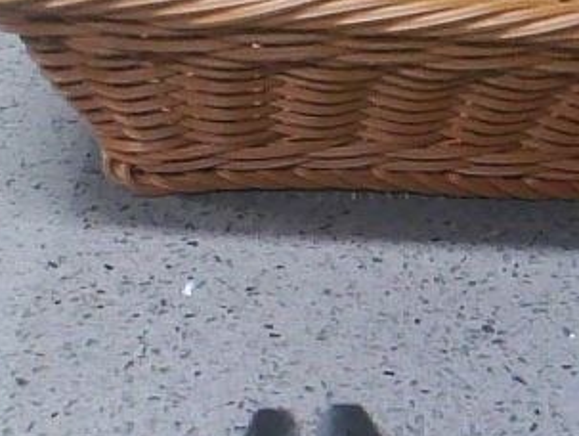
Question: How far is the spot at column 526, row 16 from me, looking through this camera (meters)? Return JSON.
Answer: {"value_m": 0.190}

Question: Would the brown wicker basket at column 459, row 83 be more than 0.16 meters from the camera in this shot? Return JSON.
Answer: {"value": true}

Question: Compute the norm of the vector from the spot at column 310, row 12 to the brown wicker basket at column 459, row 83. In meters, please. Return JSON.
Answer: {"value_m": 0.043}

